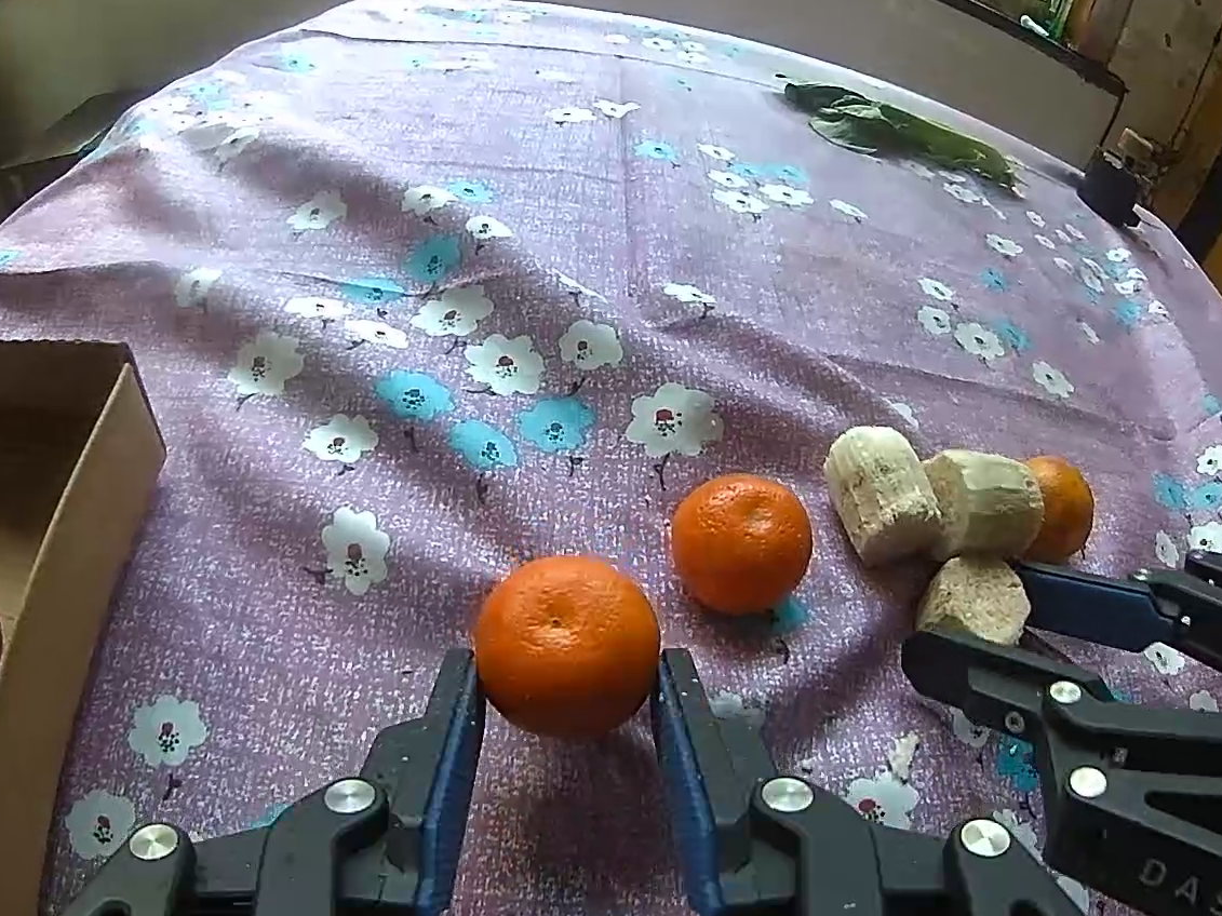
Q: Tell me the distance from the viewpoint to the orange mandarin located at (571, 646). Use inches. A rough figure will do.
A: 4 in.
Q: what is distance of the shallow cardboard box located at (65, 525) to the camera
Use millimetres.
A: 110 mm.
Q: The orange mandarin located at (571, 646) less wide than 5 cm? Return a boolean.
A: True
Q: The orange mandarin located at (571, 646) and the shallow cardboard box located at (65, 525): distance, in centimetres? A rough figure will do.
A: 11 cm.
